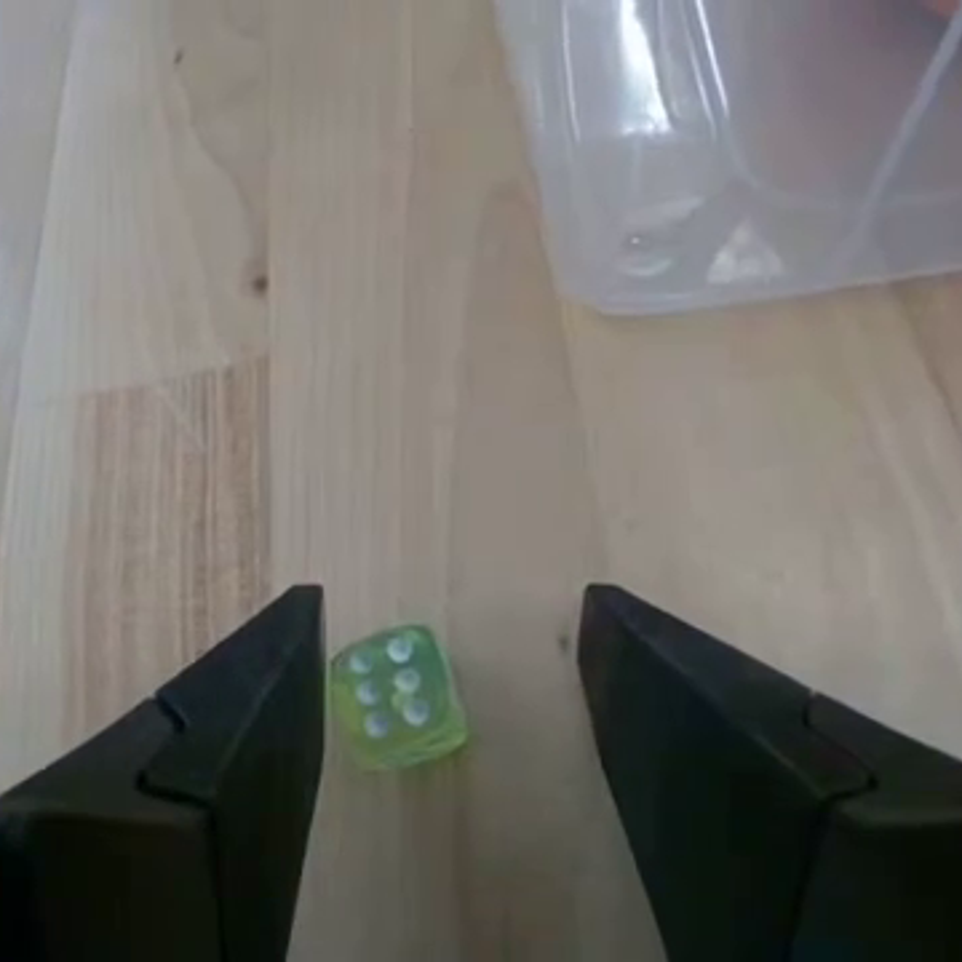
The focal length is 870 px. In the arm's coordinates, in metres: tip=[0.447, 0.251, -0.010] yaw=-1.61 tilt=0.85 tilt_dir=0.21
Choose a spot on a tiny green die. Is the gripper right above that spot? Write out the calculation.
Tiny green die: pixel (391, 672)
Where the gripper would land: (481, 641)
Gap right in the picture ≈ -0.010 m
Gap up in the picture ≈ -0.005 m
Picture right, in the arm's axes = (cos(yaw), sin(yaw)) = (cos(-1.61), sin(-1.61)) = (-0.039, -0.999)
Picture up, in the arm's axes = (-sin(yaw), cos(yaw)) = (0.999, -0.039)
Move = gap right × picture right + gap up × picture up = -0.010 × (-0.039, -0.999) + (-0.005) × (0.999, -0.039) = (-0.005, 0.010) m
New position = tip + move = (0.447, 0.251) + (-0.005, 0.010) = (0.442, 0.261) m
Distance to move = √((-0.005)² + 0.010²) = 0.011 m
Lined up (within 0.02 m)? 0.011 < 0.02, so yes
